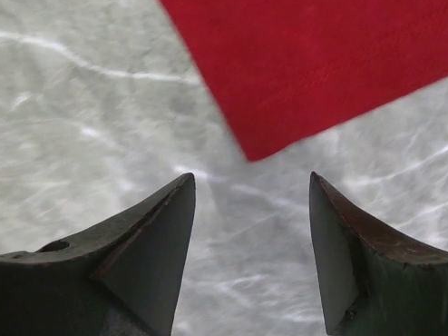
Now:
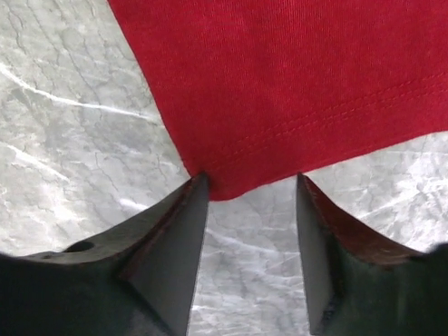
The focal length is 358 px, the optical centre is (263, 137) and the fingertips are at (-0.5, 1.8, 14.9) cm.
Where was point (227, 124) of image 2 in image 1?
[261, 77]
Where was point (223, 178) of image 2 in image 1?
[262, 136]
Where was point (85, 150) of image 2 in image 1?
[138, 119]
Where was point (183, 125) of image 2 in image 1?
[222, 83]
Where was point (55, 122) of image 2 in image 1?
[110, 95]
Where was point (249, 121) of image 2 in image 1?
[283, 71]
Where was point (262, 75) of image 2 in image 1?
[289, 23]
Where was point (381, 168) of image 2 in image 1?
[427, 109]
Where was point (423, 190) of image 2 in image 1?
out of view
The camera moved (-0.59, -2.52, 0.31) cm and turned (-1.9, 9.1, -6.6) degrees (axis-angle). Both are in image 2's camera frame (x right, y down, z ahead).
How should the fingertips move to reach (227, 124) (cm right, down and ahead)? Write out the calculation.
In image 1: (261, 77)
Lens distortion: small
With the camera's turn undone = (261, 77) rotated by (1.9, -9.1, 6.6) degrees = (211, 61)
Shift in y = 61 - 124 = -63 px
Pixels from centre = 61 - 137 = -76 px
Depth = (focal length * move down - pixels from centre * move ahead) / shift = (358 * (-2.52) - (-76) * 0.31) / (-63) = (-902.16 - (-23.56)) / (-63) = -878.6 / (-63) = 13.9 cm
Right of the camera = (x - centre x) * depth / focal length = (227 - 263) * 13.9 / 358 = -1.4 cm
Down from the camera = (y - centre y) * depth / focal length = (124 - 137) * 13.9 / 358 = -0.5 cm
From the fingertips = (right, down, depth) - fingertips = (-1.4, -0.5, 13.9) - (-0.5, 1.8, 14.9) = (-0.9, -2.3, -1.0) cm
Between the fingers? no
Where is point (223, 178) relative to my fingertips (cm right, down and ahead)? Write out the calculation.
In image 1: (262, 136)
Lens distortion: small
With the camera's turn undone = (262, 136) rotated by (1.9, -9.1, 6.6) degrees = (206, 121)
Shift in y = 121 - 178 = -57 px
Pixels from centre = 121 - 137 = -16 px
Depth = (focal length * move down - pixels from centre * move ahead) / shift = (358 * (-2.52) - (-16) * 0.31) / (-57) = (-902.16 - (-4.96)) / (-57) = -897.2 / (-57) = 15.7 cm
Right of the camera = (x - centre x) * depth / focal length = (223 - 263) * 15.7 / 358 = -1.8 cm
Down from the camera = (y - centre y) * depth / focal length = (178 - 137) * 15.7 / 358 = 1.8 cm
From the fingertips = (right, down, depth) - fingertips = (-1.8, 1.8, 15.7) - (-0.5, 1.8, 14.9) = (-1.3, 0.0, 0.8) cm
Between the fingers? maybe
